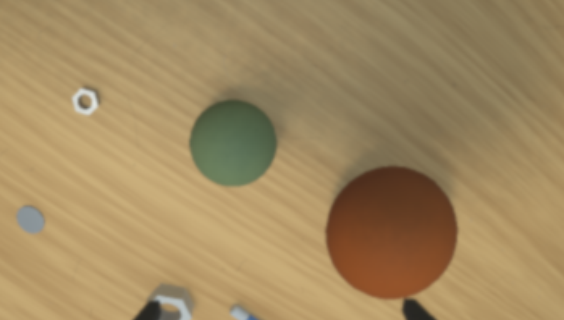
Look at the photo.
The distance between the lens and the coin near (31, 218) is 272 mm.
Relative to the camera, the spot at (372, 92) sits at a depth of 260 mm.
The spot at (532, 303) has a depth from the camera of 322 mm.
